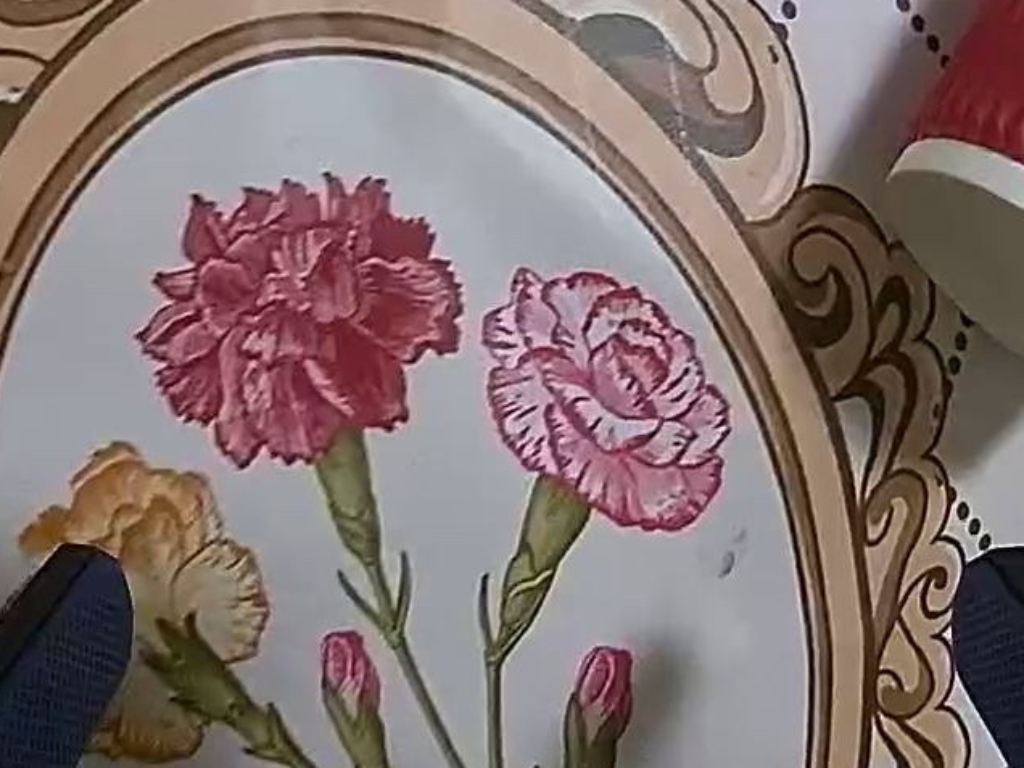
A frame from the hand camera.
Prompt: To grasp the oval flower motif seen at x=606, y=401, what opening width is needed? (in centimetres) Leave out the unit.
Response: 3.4

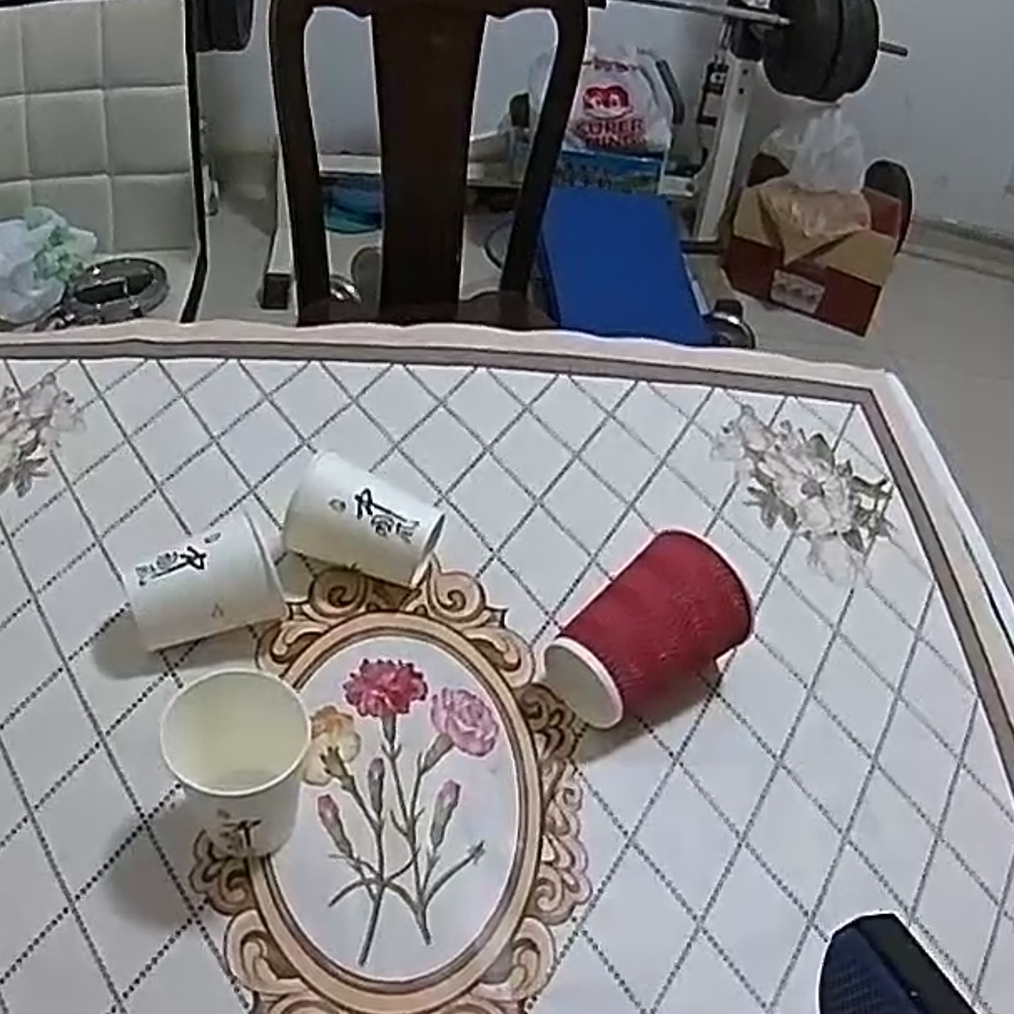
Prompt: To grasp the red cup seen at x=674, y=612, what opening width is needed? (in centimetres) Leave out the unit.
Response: 7.5

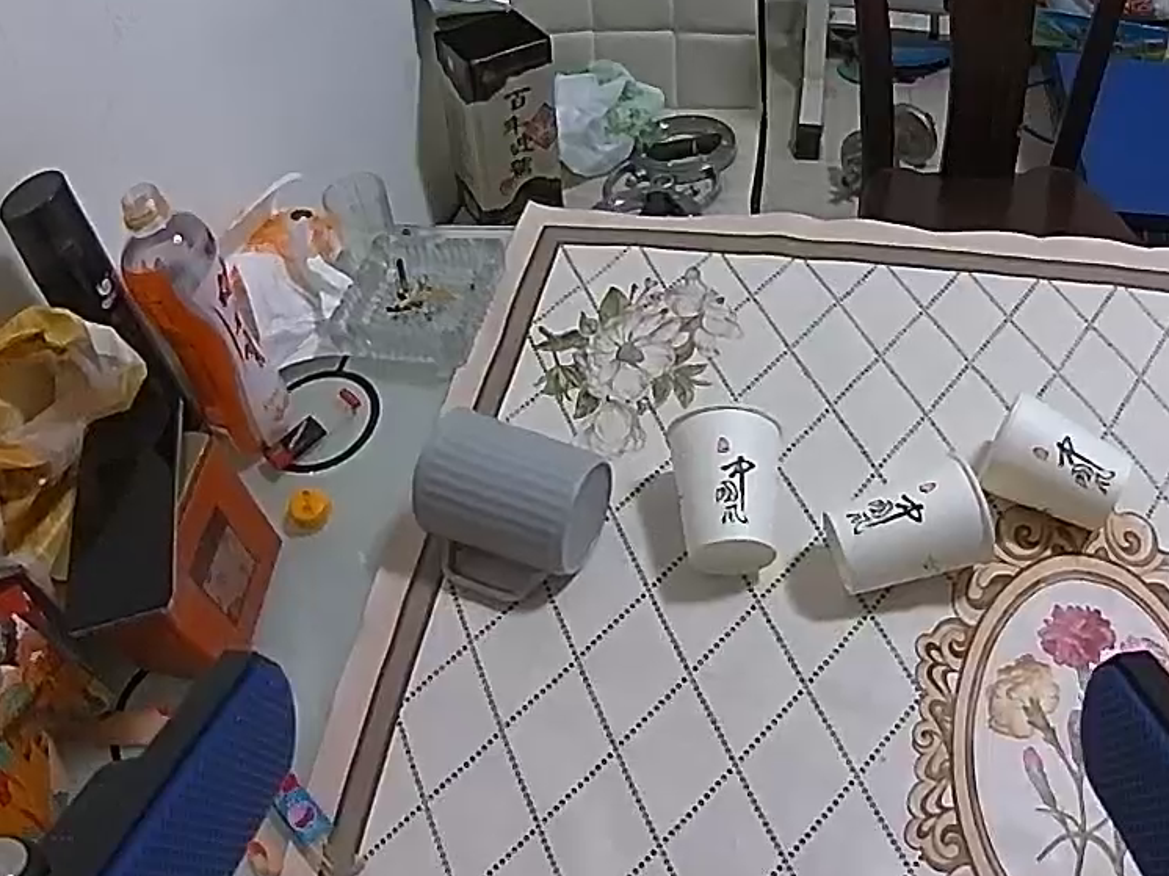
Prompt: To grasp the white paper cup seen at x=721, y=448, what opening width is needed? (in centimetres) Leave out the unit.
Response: 5.9

